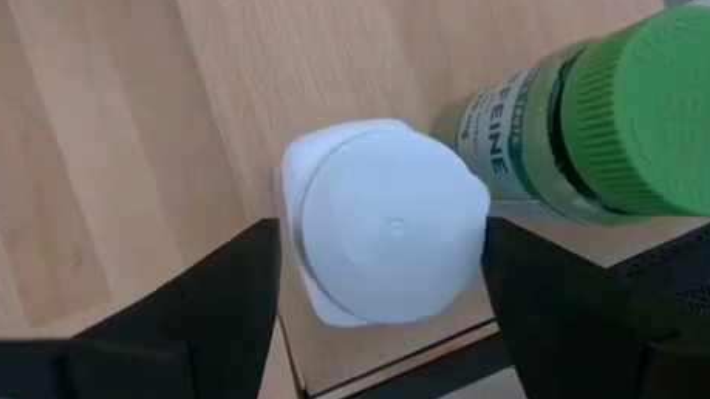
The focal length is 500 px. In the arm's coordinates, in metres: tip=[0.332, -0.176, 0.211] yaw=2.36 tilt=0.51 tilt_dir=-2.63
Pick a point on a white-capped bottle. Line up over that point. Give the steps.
White-capped bottle: at (384, 226)
Spot straight below the gripper: (381, 236)
Gap right in the image ≈ -0.001 m
Gap up in the image ≈ 0.003 m
Image right, in the arm's axes = (cos(yaw), sin(yaw)) = (cos(2.36), sin(2.36)) = (-0.710, 0.704)
Image up, in the arm's axes = (-sin(yaw), cos(yaw)) = (-0.704, -0.710)
Move = gap right * image right + gap up * image up = -0.001 * (-0.710, 0.704) + 0.003 * (-0.704, -0.710) = (-0.001, -0.003) m
Target = tip + move = (0.332, -0.176) + (-0.001, -0.003) = (0.331, -0.179) m
Distance to move = sqrt((-0.001)^2 + (-0.003)^2) = 0.003 m
Already lined up (within 0.02 m)? 0.003 < 0.02, so yes
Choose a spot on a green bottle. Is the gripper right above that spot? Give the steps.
Green bottle: at (624, 116)
Spot straight below the gripper: (381, 236)
Gap right in the image ≈ 0.047 m
Gap up in the image ≈ 0.026 m
Image right, in the arm's axes = (cos(yaw), sin(yaw)) = (cos(2.36), sin(2.36)) = (-0.710, 0.704)
Image up, in the arm's axes = (-sin(yaw), cos(yaw)) = (-0.704, -0.710)
Move = gap right * image right + gap up * image up = 0.047 * (-0.710, 0.704) + 0.026 * (-0.704, -0.710) = (-0.052, 0.015) m
Target = tip + move = (0.332, -0.176) + (-0.052, 0.015) = (0.280, -0.161) m
Distance to move = sqrt((-0.052)^2 + 0.015^2) = 0.054 m
Lined up (within 0.02 m)? 0.054 >= 0.02, so no
